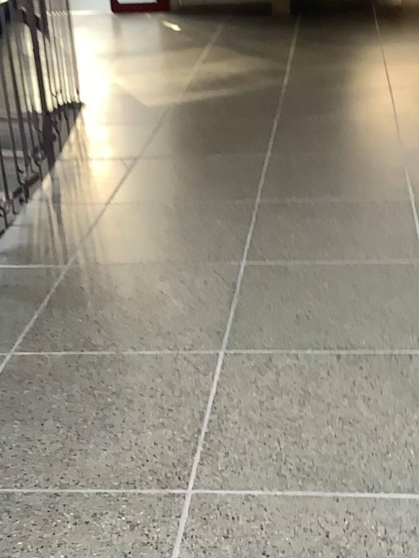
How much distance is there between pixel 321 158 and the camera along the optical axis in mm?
4595

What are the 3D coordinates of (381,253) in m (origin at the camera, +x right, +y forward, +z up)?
(0.66, 3.52, 0.10)

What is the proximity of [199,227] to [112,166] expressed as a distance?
96cm

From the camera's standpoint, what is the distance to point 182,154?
4.79 meters

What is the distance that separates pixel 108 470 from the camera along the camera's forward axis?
245 centimetres

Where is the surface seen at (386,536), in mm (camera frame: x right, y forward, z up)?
(402, 2136, -582)

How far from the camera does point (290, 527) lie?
2188 millimetres

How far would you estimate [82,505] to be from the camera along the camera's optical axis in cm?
233

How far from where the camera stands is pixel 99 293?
11.1 feet

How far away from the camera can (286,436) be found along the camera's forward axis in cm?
252

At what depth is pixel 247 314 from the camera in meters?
3.16

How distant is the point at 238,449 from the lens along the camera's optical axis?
248 cm

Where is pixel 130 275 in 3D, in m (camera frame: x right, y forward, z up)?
(-0.30, 3.51, 0.01)
